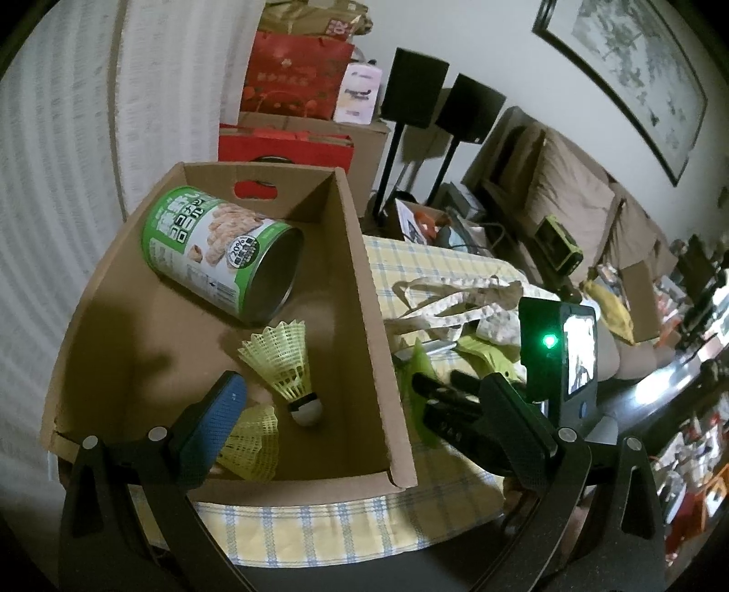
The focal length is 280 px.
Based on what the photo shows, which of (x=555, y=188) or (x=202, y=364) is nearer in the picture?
(x=202, y=364)

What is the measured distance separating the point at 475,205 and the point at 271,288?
2.970 feet

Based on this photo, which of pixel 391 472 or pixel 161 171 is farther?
pixel 161 171

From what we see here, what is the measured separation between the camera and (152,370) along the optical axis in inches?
7.89

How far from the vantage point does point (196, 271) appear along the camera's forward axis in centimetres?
20.8

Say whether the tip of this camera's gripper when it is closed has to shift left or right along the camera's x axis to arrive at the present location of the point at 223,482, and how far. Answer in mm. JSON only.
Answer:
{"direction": "left", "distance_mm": 66}

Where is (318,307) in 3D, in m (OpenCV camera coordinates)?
(-0.047, 0.015, 0.301)

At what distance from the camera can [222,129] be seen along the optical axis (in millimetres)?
475

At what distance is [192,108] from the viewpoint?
297mm

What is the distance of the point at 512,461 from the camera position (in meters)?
0.07

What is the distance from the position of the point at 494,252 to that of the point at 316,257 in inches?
26.77

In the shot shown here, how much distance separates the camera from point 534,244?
0.66 metres

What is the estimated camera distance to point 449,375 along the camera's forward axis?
272 mm

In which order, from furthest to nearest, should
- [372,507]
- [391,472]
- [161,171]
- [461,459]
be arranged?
[161,171] > [461,459] > [372,507] > [391,472]

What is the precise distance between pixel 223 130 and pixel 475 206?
85.4 cm

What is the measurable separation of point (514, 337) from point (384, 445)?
22.2 centimetres

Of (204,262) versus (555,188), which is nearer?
(204,262)

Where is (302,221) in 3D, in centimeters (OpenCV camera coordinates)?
(-8.8, -10.5, 39.7)

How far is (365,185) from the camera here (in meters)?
0.71

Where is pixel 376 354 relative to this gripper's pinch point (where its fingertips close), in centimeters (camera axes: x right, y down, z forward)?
(0.9, 0.3, 4.2)

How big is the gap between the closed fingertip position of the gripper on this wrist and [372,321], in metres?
0.06

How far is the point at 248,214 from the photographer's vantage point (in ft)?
0.73

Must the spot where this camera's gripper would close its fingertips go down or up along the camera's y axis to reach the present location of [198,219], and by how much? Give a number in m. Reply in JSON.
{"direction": "up", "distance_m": 0.099}

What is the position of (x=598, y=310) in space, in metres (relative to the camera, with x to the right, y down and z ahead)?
(0.741, 0.055, 0.651)

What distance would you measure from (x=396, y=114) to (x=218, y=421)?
81.4cm

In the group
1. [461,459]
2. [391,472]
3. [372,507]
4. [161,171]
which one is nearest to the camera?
[391,472]

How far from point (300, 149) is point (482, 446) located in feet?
1.89
